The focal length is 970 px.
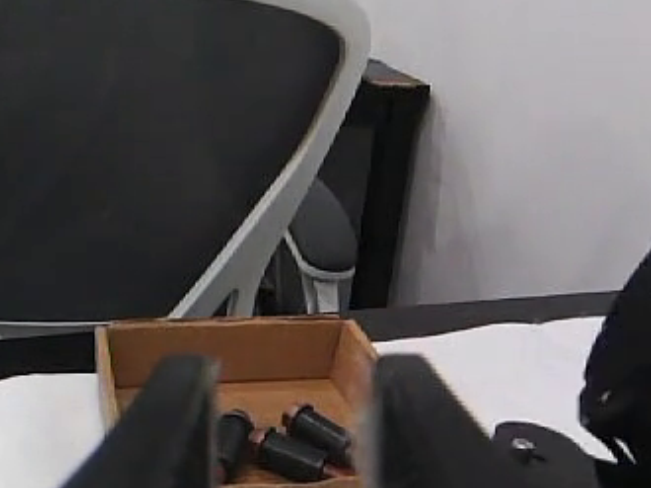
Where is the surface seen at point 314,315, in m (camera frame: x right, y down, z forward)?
(-0.007, 0.043, 0.592)

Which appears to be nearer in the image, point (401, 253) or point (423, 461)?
point (423, 461)

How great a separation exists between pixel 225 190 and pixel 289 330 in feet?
0.812

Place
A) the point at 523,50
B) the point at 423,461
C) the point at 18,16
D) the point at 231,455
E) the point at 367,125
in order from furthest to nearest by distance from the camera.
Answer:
the point at 367,125
the point at 523,50
the point at 18,16
the point at 231,455
the point at 423,461

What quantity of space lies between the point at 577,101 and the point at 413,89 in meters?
0.379

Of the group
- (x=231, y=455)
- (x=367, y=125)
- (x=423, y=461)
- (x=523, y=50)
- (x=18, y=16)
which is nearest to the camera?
(x=423, y=461)

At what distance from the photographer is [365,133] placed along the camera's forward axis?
1653 millimetres

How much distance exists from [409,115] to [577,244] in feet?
1.391

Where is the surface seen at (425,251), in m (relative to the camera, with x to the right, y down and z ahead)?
(0.168, 0.012, 1.661)

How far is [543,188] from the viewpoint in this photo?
1355mm

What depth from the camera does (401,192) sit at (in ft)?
5.604

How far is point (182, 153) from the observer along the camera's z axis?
767mm

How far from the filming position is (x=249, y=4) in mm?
720

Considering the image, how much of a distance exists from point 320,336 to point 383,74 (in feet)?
3.556

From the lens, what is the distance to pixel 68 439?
51.2 cm

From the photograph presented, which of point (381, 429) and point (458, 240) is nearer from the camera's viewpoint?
point (381, 429)

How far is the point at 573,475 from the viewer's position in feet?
0.781

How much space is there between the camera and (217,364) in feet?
1.899

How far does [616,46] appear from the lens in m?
1.187

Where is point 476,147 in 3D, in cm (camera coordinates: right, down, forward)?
(23.0, -14.8, 149.3)

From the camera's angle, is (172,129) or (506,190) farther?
(506,190)

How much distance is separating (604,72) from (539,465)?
105.0 centimetres

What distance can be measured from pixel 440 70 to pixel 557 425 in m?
1.039
